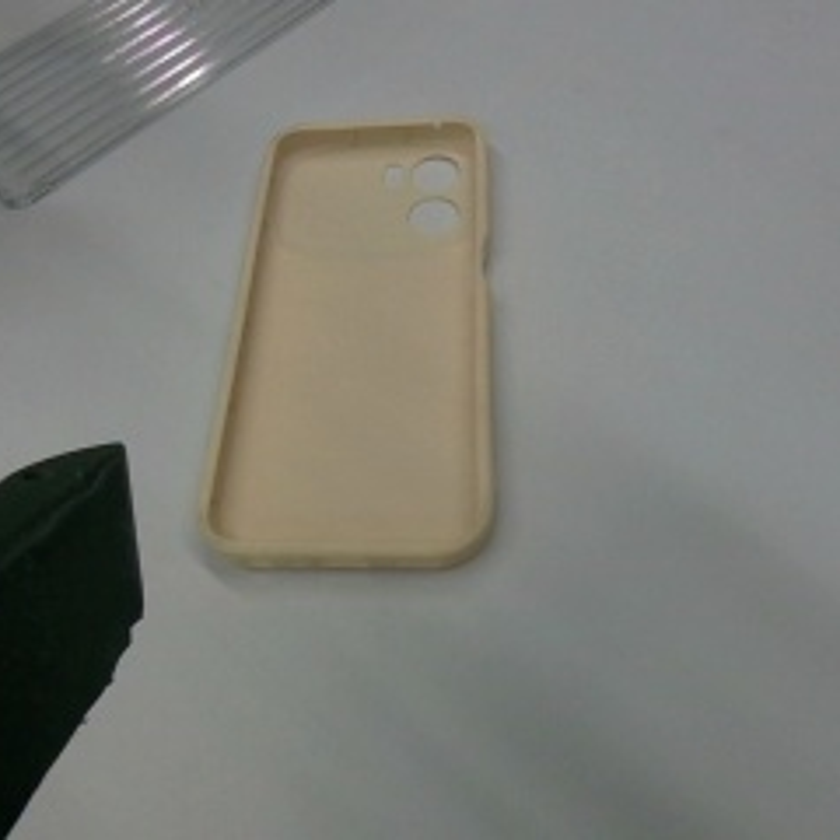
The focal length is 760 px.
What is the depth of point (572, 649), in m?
0.188
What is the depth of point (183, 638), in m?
0.197
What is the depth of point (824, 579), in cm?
19.2
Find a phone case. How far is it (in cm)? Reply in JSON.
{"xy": [351, 460], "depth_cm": 22.0}
